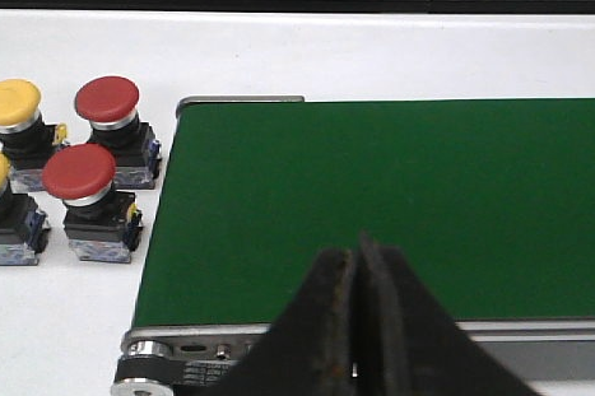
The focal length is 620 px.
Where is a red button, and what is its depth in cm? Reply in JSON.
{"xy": [105, 99], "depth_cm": 38.1}
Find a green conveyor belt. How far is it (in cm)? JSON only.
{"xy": [529, 208], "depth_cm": 33.8}
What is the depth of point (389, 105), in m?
0.391
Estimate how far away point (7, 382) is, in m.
0.337
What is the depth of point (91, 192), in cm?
33.6
